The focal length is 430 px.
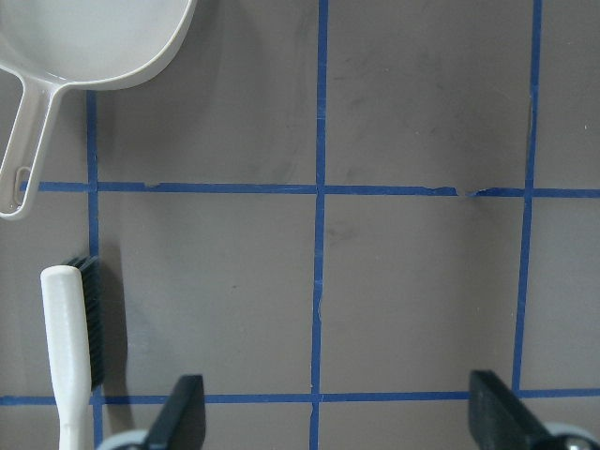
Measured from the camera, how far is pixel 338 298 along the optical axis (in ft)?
1.601

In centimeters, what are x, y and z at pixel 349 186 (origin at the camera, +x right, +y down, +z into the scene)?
(4.8, -4.0, 47.7)

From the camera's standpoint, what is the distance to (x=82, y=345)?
424mm

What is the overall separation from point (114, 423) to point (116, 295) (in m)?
0.147

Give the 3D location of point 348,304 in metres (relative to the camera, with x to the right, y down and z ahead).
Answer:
(0.048, 0.093, 0.489)

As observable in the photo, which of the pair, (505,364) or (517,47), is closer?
(517,47)

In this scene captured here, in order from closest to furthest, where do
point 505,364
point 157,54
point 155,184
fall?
point 157,54
point 155,184
point 505,364

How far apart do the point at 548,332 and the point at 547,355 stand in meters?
0.028

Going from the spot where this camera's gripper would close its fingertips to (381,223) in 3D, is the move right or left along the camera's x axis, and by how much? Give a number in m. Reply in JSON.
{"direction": "right", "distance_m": 0.073}

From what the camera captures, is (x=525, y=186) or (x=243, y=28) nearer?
(x=243, y=28)

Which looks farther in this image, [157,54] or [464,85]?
[464,85]

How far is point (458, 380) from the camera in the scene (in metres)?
0.505

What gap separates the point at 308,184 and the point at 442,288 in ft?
0.635

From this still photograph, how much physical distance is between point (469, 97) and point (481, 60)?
4.1 centimetres

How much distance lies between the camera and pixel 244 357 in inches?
19.22

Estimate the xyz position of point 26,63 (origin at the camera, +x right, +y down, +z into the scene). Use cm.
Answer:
(-28.7, -16.4, 44.3)

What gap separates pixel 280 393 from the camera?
1.623ft

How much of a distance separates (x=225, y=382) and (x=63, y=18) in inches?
16.72

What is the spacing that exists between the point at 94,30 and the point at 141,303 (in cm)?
29.2

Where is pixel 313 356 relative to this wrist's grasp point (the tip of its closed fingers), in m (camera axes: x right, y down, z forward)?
(-0.002, 0.093, 0.333)

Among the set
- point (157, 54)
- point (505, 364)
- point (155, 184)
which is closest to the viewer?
point (157, 54)

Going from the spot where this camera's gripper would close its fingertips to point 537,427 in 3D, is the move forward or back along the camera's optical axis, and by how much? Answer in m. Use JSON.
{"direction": "back", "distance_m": 0.048}

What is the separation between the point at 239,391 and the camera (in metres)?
0.491

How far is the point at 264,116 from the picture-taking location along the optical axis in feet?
1.524

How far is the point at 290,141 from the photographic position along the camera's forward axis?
469 mm

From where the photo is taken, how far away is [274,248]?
18.85 inches

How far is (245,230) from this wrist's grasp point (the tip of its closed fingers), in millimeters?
329
